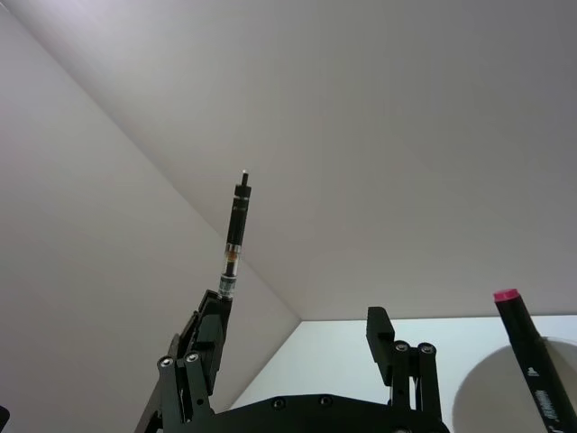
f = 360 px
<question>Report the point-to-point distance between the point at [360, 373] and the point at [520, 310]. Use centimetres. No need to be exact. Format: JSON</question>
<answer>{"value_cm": 43}</answer>
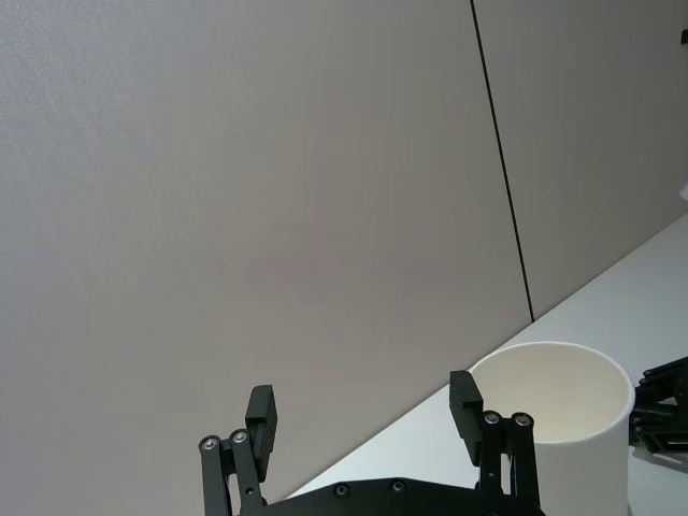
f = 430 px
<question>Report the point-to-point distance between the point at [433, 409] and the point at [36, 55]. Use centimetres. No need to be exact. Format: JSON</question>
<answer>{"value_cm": 42}</answer>
